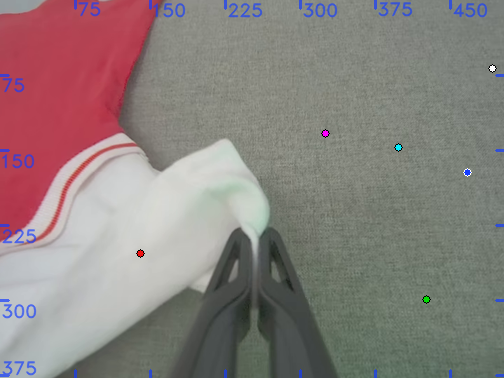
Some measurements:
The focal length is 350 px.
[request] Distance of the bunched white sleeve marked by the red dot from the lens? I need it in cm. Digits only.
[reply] 13.3
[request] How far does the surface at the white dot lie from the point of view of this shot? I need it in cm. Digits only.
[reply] 20.2
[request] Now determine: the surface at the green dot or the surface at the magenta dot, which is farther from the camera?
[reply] surface at the magenta dot
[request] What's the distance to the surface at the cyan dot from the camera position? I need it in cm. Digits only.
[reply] 17.8
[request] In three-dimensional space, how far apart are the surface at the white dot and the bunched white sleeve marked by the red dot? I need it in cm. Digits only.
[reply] 22.1
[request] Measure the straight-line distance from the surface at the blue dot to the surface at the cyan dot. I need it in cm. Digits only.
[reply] 3.4
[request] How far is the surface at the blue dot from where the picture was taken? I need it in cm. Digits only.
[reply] 16.7
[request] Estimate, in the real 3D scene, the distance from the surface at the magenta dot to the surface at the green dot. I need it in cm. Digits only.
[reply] 9.2
